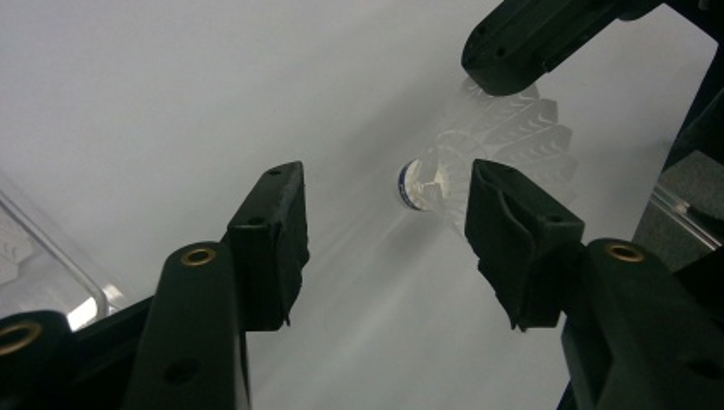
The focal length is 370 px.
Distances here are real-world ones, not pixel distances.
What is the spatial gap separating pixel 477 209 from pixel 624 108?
30.5 centimetres

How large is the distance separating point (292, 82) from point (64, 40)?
0.142 meters

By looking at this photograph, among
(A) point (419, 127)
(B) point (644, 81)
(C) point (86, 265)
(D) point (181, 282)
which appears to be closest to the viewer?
(D) point (181, 282)

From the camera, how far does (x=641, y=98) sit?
332 millimetres

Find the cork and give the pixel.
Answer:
(414, 185)

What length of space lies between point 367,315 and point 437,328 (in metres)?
0.039

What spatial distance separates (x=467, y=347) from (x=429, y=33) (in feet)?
0.807

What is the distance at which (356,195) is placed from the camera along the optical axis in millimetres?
224

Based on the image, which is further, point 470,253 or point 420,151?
point 420,151

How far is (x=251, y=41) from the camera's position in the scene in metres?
0.262

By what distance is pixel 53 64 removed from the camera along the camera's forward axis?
22.1 cm

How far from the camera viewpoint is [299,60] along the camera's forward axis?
26.4 centimetres

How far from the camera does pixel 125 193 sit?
0.194m

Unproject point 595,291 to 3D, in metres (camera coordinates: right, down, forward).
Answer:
(0.042, 0.016, 0.066)

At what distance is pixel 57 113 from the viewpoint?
8.14 inches

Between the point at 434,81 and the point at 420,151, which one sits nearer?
the point at 420,151

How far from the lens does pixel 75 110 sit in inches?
8.27

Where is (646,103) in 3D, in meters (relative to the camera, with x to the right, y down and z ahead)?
(0.255, -0.091, 0.330)
